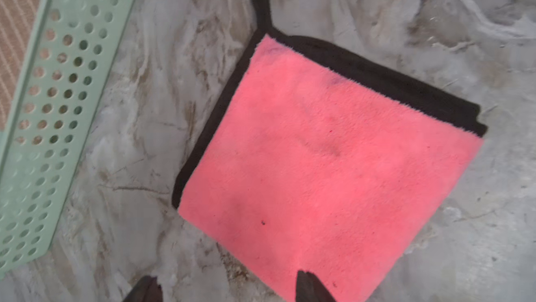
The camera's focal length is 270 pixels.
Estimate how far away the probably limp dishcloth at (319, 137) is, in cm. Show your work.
True size ≈ 15.9 cm
Edge pixels: (243, 263), (367, 60)
Size in the image = √((367 − 243)² + (263 − 60)²) = 238 px
Depth = focal length × true size ÷ size in the image = 270 × 15.9 ÷ 238 = 18.0 cm
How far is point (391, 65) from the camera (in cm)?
17.5
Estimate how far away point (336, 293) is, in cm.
17.6
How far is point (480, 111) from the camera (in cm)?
15.7
